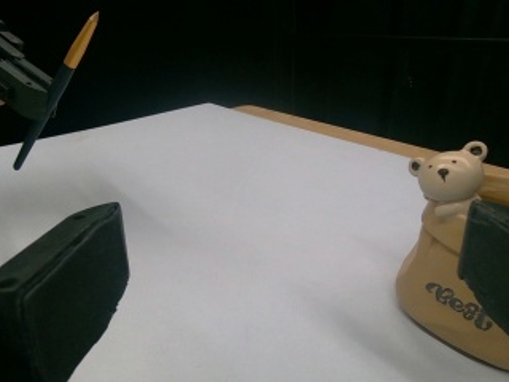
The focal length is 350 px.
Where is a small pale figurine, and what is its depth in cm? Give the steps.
Pixel: (436, 298)
Edge pixels: (428, 160), (472, 355)
Apparent size = sqrt((472 - 428)^2 + (355 - 160)^2) = 200 px
Actual size ≈ 10.5 cm
Distance = focal length * actual size / apparent size = 350 * 10.5 / 200 = 18.4 cm
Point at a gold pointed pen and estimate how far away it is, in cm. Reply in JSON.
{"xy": [78, 48], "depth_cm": 21.6}
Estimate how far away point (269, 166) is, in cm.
41.9
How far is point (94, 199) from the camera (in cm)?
35.2
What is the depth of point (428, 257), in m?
0.182
